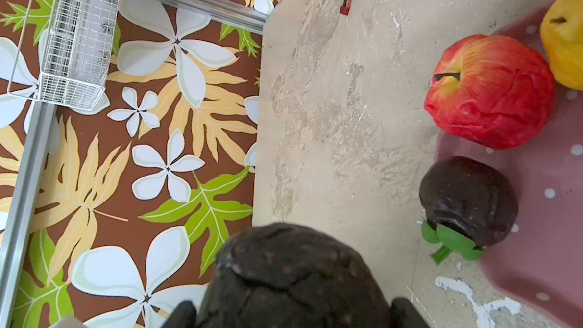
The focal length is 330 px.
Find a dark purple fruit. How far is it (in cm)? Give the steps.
Position in the image: (468, 195)
Endpoints: (455, 230), (484, 163)
Apparent span = √((484 − 455)² + (230 − 163)²) = 73 px
Actual span ≈ 4.6 cm
Distance from the camera = focal length × actual span / apparent span = 330 × 4.6 / 73 = 20.8 cm
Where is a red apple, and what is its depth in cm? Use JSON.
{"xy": [491, 94], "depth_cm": 20.1}
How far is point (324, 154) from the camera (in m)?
0.492
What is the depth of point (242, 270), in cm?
7.8
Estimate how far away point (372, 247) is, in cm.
37.9
